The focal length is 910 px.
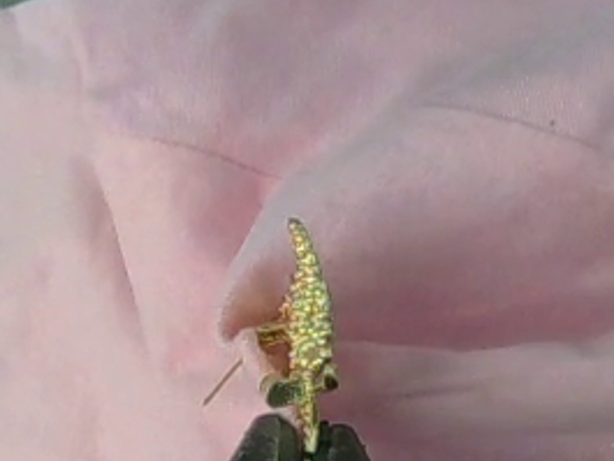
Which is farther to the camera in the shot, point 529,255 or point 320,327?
point 529,255

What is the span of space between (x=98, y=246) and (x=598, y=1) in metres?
0.134

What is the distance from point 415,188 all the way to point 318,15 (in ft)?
0.259

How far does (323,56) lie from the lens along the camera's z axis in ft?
0.734

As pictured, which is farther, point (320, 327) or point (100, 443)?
point (100, 443)

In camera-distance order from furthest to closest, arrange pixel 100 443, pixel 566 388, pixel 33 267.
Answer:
1. pixel 33 267
2. pixel 100 443
3. pixel 566 388

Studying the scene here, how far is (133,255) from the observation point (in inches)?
8.38

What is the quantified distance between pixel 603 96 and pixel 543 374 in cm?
6.1

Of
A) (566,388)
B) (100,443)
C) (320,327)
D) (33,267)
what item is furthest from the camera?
(33,267)

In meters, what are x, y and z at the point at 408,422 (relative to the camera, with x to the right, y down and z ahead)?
(0.017, 0.033, 0.153)

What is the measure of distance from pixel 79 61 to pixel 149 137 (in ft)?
0.138

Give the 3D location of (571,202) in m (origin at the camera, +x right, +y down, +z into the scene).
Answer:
(0.049, -0.005, 0.169)

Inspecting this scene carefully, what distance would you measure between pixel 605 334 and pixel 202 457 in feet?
0.322

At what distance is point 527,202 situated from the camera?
0.550 ft

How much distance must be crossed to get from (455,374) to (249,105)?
0.334ft

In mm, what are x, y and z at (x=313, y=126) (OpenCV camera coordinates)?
(2, -24, 220)

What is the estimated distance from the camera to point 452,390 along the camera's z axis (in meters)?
0.151

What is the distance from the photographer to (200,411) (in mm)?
208

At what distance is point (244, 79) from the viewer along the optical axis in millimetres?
232

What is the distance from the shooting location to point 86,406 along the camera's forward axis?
0.750 ft

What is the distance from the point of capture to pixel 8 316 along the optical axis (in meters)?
0.248

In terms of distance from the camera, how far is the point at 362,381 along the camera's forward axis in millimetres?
151

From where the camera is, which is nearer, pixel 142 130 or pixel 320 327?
pixel 320 327
